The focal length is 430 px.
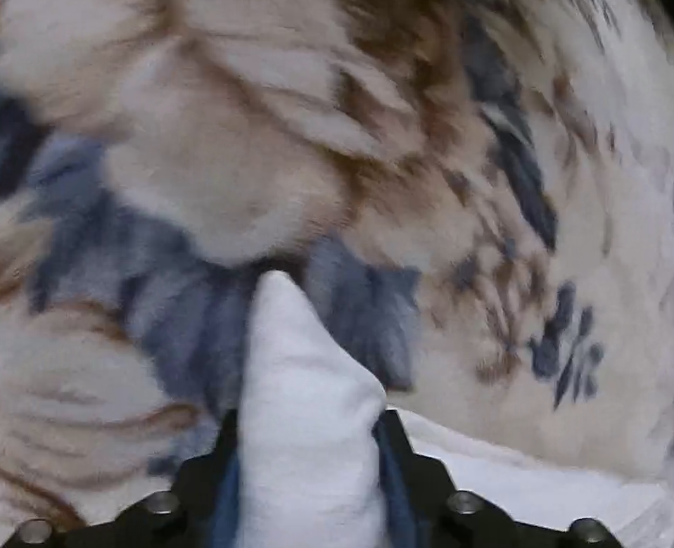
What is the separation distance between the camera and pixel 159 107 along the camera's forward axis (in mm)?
106

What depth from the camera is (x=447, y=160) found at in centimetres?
15.8

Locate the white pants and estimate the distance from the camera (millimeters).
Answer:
[306,433], 100 millimeters

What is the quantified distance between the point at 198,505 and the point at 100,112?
0.101 metres

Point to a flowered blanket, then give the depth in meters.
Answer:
(164, 110), 0.107 meters

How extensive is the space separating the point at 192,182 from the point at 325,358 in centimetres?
6.0

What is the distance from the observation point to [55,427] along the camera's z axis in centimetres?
8.9

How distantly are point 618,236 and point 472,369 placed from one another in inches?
5.80

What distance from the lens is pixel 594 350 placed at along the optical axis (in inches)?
7.87

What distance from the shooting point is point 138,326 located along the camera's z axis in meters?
0.103

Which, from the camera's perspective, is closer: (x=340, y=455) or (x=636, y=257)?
(x=340, y=455)

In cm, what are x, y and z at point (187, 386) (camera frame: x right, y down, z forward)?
(-4.0, 3.0, 10.8)

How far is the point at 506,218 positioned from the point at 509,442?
94mm

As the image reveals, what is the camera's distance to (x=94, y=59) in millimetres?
96

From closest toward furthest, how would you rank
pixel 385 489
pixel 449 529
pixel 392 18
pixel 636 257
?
pixel 449 529 → pixel 385 489 → pixel 392 18 → pixel 636 257

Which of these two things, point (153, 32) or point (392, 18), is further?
point (392, 18)

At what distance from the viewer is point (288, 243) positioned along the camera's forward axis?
125 millimetres

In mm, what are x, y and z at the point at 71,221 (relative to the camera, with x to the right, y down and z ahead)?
(-67, -14, 94)

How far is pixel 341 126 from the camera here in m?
0.136
